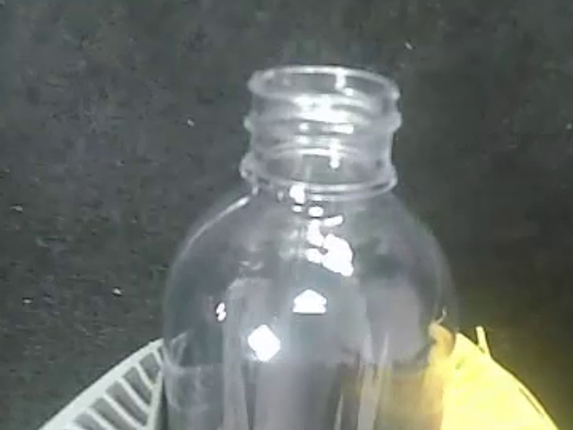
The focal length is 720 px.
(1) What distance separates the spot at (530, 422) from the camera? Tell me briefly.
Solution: 4.0 inches or so.
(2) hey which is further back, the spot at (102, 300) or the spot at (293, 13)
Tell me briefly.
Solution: It would be the spot at (102, 300).
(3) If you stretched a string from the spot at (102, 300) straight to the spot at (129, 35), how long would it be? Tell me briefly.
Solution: Approximately 2.3 inches.
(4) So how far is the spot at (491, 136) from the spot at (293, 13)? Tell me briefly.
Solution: I get 1.8 inches.
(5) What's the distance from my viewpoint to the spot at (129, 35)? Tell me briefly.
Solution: That's 5.7 inches.
